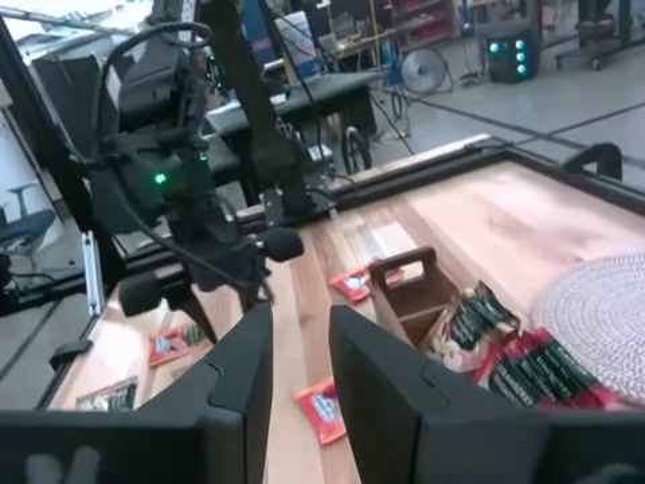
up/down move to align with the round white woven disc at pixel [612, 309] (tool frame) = 12 cm down.
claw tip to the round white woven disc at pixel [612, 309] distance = 39 cm.
